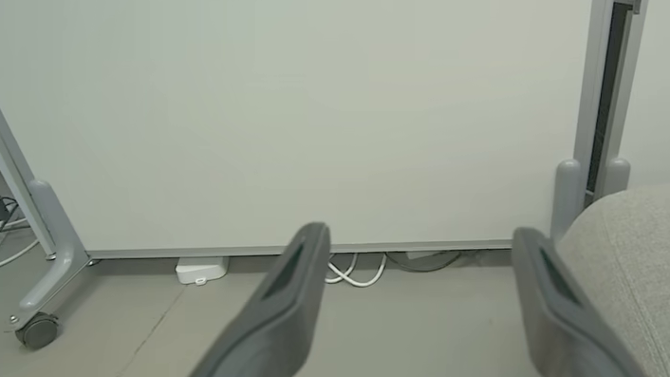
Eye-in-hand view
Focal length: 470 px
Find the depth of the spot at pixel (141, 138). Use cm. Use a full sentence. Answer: Measured from the camera, the spot at pixel (141, 138) is 85.0cm away.
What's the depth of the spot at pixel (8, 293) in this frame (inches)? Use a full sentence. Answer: The camera is separated from the spot at pixel (8, 293) by 41.9in.
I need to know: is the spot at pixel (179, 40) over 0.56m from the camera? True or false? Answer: true
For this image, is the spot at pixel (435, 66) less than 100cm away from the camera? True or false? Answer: true
